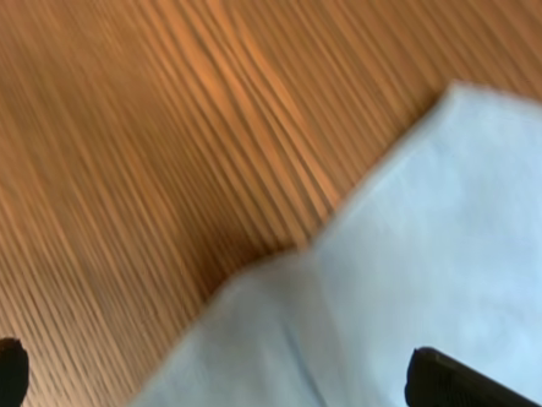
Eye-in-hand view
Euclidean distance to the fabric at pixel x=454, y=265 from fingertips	0.123 m
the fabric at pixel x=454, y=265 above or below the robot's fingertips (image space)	above
